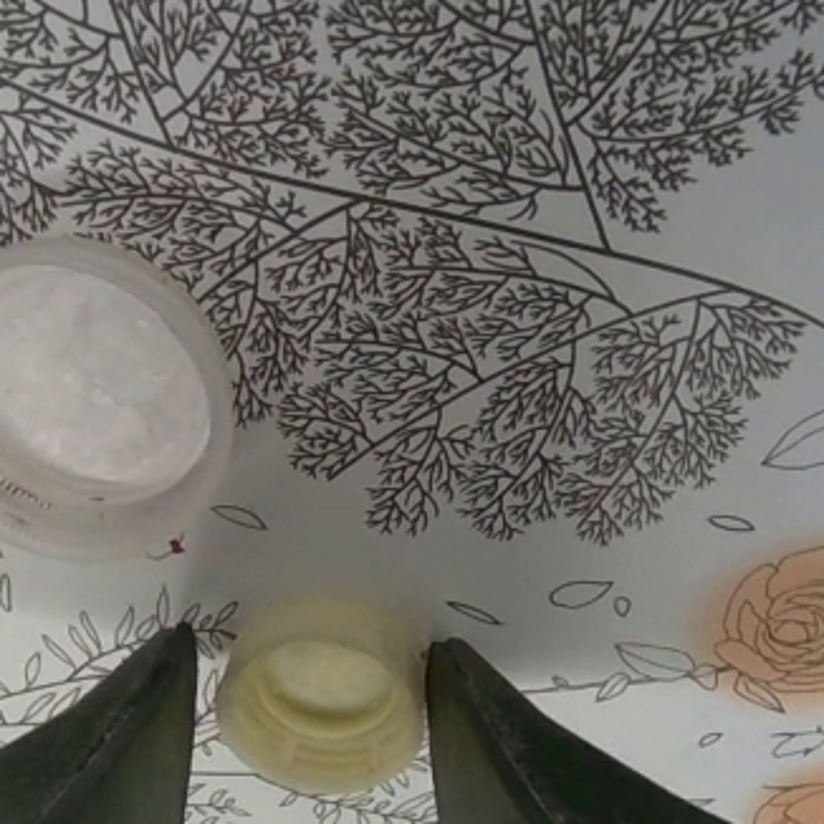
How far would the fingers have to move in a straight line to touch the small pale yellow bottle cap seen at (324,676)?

0.7 centimetres

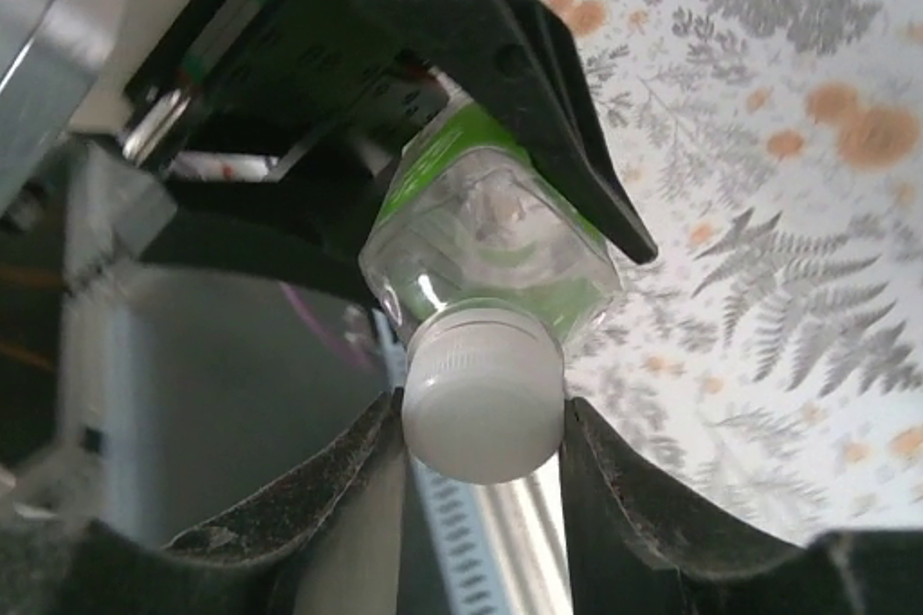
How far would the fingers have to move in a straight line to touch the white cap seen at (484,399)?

1.7 centimetres

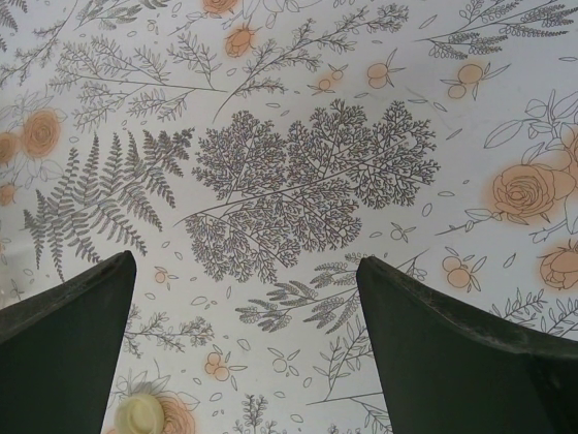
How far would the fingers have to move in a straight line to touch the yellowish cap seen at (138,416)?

16.8 centimetres

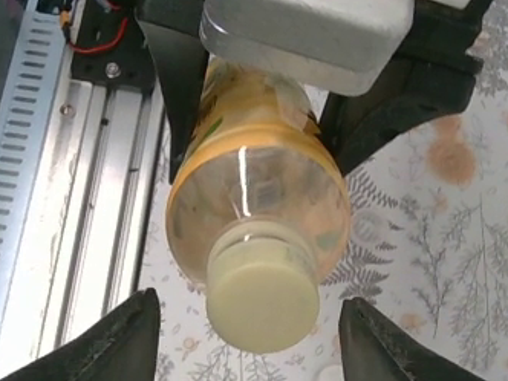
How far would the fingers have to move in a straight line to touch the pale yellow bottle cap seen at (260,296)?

0.8 centimetres

